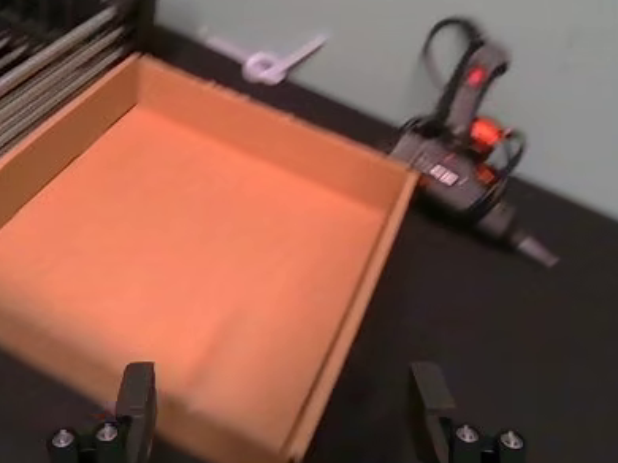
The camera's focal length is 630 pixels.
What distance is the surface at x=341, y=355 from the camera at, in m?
It's 0.280 metres away.
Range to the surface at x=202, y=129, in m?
Maybe 0.418 metres.
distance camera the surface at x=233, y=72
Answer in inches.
Close to 18.9 inches.
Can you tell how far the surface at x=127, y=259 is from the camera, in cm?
Approximately 33.7 centimetres.
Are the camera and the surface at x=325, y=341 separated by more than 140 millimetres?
yes
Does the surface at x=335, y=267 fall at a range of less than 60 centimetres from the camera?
yes
